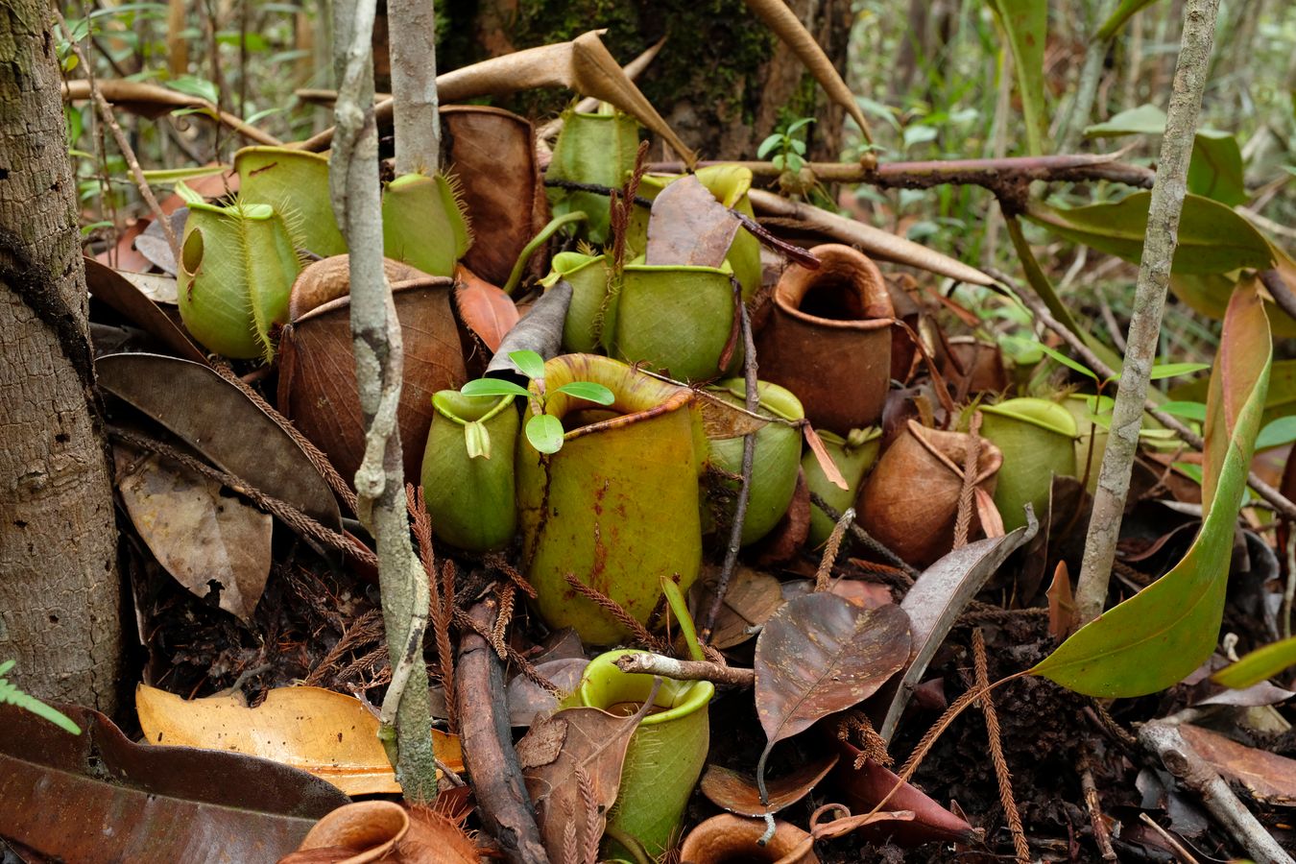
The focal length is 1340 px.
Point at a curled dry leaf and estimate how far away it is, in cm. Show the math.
Pixel: (285, 733)
Endpoints: (135, 708), (462, 762)
Apparent span = √((462 - 135)² + (762 - 708)²) = 331 px
Physical span ≈ 9.1 cm
Distance from the camera = focal length × physical span / apparent span = 1340 × 9.1 / 331 = 36.8 cm
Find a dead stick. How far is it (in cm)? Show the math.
Pixel: (685, 670)
Endpoints: (615, 660), (755, 679)
Apparent span = √((755 - 615)² + (679 - 660)²) = 141 px
Physical span ≈ 3.7 cm
Distance from the camera = focal length × physical span / apparent span = 1340 × 3.7 / 141 = 35.2 cm
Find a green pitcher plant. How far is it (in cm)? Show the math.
Pixel: (611, 493)
Endpoints: (598, 644), (618, 362)
Apparent span = √((618 - 598)² + (644 - 362)²) = 283 px
Physical span ≈ 8.4 cm
Distance from the camera = focal length × physical span / apparent span = 1340 × 8.4 / 283 = 39.8 cm
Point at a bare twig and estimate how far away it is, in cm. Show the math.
Pixel: (745, 468)
Endpoints: (707, 641), (735, 278)
Apparent span = √((735 - 707)² + (641 - 278)²) = 364 px
Physical span ≈ 11.4 cm
Distance from the camera = focal length × physical span / apparent span = 1340 × 11.4 / 364 = 42.0 cm
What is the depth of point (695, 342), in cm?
43.0
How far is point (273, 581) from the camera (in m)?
0.407
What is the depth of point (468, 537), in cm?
40.4
